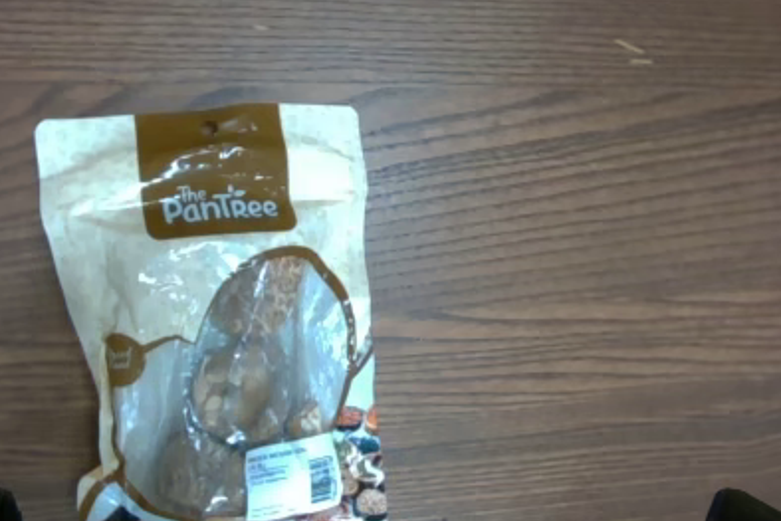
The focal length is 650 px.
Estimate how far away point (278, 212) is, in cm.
30.7
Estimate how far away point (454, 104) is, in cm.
34.6
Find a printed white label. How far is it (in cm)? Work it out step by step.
Location: (294, 468)
Edges: (246, 487), (338, 469)
Apparent size = √((338 − 246)² + (487 − 469)²) = 94 px
Physical size ≈ 4.6 cm
Distance from the camera = focal length × physical size / apparent size = 650 × 4.6 / 94 = 31.8 cm
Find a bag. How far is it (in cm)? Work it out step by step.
Location: (205, 201)
Edges: (87, 360), (370, 338)
Apparent size = √((370 − 87)² + (360 − 338)²) = 284 px
Physical size ≈ 13.4 cm
Distance from the camera = focal length × physical size / apparent size = 650 × 13.4 / 284 = 30.7 cm
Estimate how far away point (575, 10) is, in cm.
35.8
